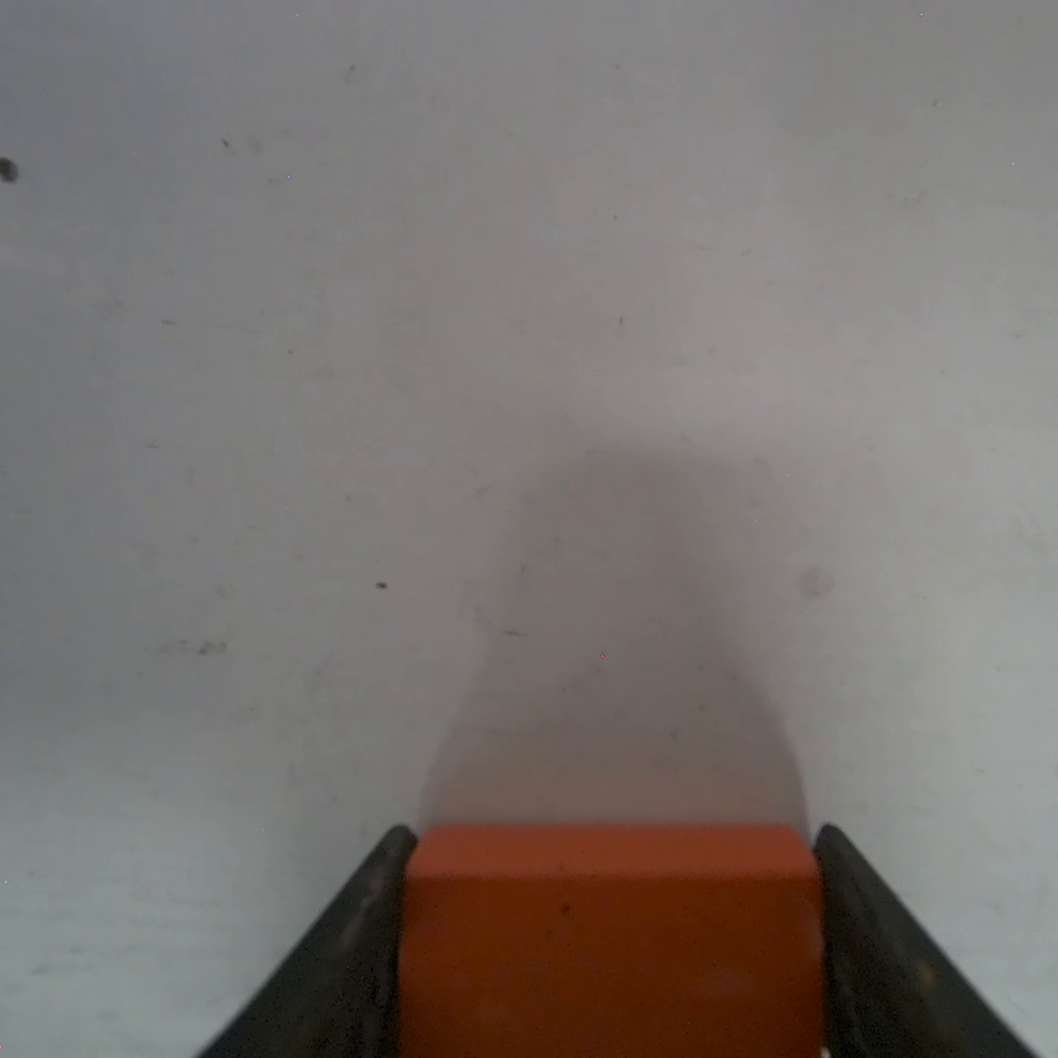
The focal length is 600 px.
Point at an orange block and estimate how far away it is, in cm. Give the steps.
Location: (586, 942)
Opposite edges: (401, 942), (822, 942)
Apparent span = 822 − 401 = 421 px
Real span ≈ 5.7 cm
Distance from the camera = focal length × real span / apparent span = 600 × 5.7 / 421 = 8.1 cm
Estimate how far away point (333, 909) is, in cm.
7.6
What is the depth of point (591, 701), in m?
0.097
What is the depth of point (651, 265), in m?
0.101
